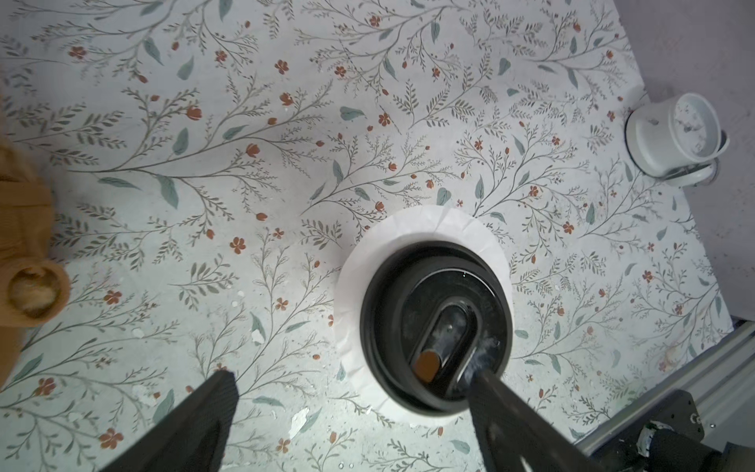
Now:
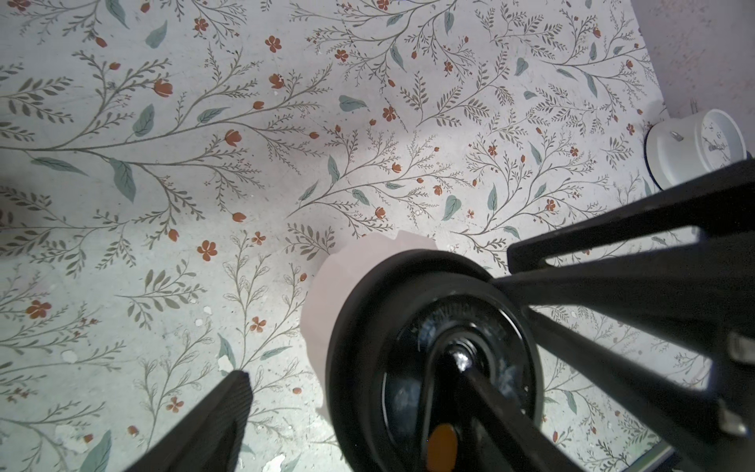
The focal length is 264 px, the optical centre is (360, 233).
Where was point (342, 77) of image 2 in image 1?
[341, 90]
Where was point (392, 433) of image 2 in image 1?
moved
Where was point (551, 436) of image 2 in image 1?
[537, 392]
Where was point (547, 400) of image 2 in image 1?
[533, 362]
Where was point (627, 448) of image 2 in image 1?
[608, 403]
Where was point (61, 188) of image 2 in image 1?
[121, 201]
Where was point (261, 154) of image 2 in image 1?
[277, 163]
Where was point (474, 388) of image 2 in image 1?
on the gripper
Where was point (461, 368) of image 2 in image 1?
moved
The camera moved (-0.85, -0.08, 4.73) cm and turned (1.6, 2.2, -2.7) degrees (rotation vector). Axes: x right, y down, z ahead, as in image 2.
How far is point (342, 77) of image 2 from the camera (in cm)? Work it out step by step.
In image 1: (341, 90)
Lens distortion: small, but non-square pixels can throw off triangulation
Depth by eye ≈ 28.2 cm
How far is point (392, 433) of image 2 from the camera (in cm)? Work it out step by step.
In image 1: it moved, so can't triangulate
Depth by eye ≈ 8.3 cm
